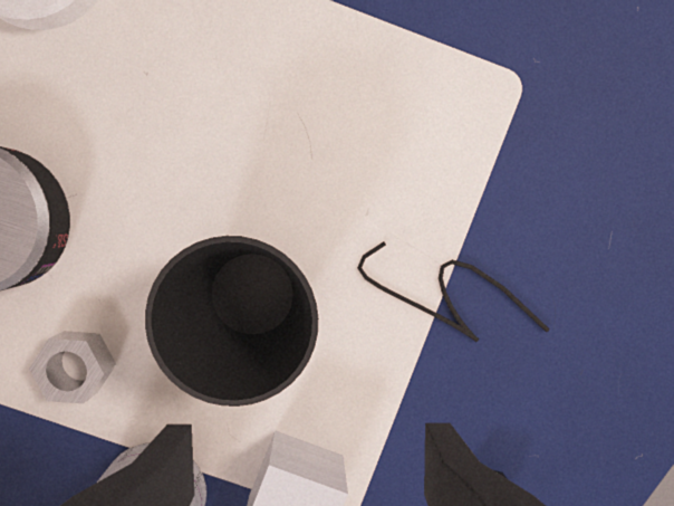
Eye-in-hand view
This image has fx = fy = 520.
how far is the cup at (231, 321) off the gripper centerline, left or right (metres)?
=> Left: 0.053 m.
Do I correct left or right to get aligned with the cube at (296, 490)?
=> Left.
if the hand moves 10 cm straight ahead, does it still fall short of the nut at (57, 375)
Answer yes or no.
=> Yes.
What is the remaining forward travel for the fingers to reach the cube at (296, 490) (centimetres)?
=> 12.4 cm.
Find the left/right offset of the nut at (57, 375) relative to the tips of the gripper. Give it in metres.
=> Left: 0.160 m.
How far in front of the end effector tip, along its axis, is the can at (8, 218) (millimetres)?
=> 135 mm.
